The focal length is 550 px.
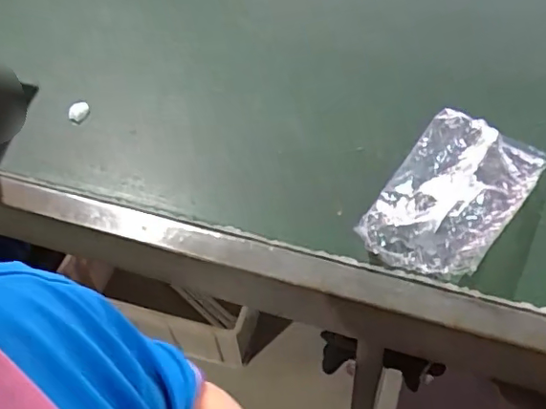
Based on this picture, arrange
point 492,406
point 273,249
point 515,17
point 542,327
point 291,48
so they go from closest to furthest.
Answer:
point 542,327, point 273,249, point 515,17, point 291,48, point 492,406

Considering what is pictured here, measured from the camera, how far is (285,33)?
1.240 m

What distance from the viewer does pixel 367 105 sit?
1.122m

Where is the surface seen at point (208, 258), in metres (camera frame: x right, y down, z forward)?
(-0.085, 0.071, 0.733)

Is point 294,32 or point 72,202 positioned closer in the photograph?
point 72,202

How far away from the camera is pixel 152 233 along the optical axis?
2.519 feet

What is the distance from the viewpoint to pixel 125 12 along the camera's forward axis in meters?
1.236

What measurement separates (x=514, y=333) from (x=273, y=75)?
30.16 inches

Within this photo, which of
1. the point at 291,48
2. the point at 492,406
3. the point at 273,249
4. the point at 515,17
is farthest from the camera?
the point at 492,406

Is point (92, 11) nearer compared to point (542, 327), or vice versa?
point (542, 327)

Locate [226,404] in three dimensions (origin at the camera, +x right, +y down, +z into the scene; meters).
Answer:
(-0.036, 0.154, 0.426)

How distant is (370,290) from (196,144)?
0.624 m

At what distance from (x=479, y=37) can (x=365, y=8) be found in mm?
240

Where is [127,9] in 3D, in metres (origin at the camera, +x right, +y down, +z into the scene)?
(-0.325, -0.437, 1.241)

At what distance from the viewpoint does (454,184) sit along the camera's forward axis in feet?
2.459

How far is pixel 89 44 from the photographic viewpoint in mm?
1263

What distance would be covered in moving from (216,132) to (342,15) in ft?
1.197

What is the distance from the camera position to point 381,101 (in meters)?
1.109

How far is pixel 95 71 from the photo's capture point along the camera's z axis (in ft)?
4.087

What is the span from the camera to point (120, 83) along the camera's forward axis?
120.9 centimetres

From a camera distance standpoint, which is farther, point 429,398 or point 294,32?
point 429,398

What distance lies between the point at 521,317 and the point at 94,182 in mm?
617
